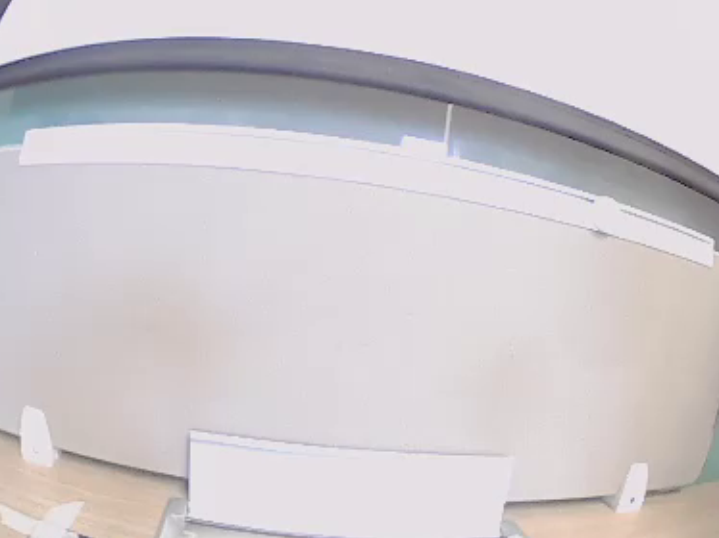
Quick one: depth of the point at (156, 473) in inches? 19.3 in.
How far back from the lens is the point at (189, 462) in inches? 18.2 in.
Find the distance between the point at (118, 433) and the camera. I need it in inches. 18.3 in.
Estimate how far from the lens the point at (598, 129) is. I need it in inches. 20.4 in.
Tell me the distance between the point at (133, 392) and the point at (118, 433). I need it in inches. 2.0 in.
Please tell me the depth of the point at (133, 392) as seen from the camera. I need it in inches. 18.2 in.
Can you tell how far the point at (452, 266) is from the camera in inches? 19.1 in.
